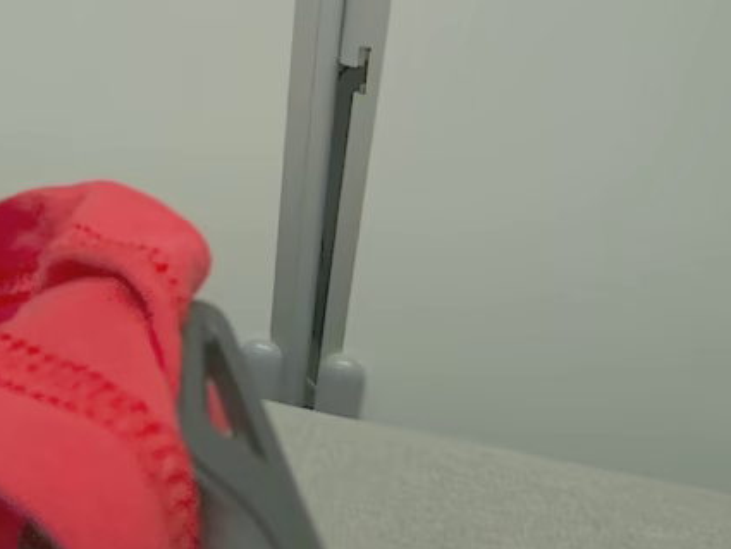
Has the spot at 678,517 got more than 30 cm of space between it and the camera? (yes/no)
yes
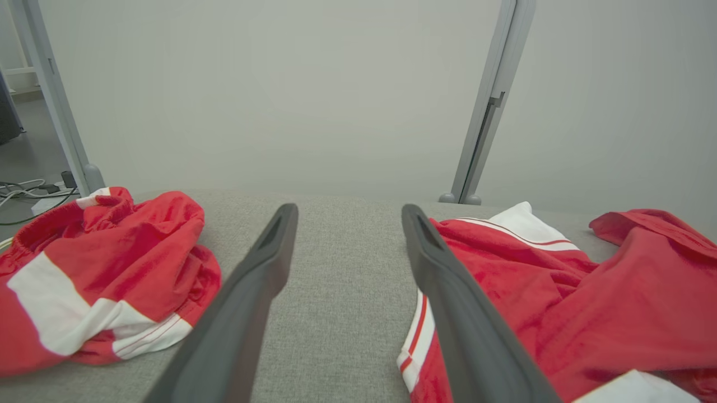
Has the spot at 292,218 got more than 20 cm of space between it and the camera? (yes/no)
no
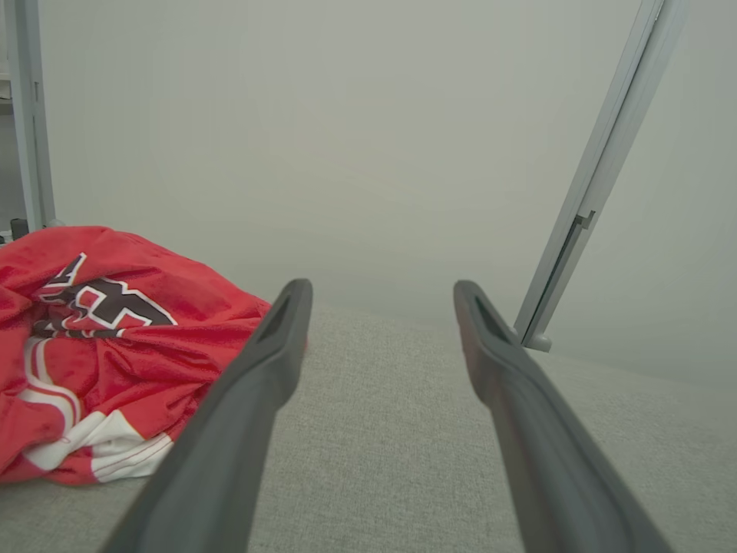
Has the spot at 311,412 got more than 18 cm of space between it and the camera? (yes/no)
yes
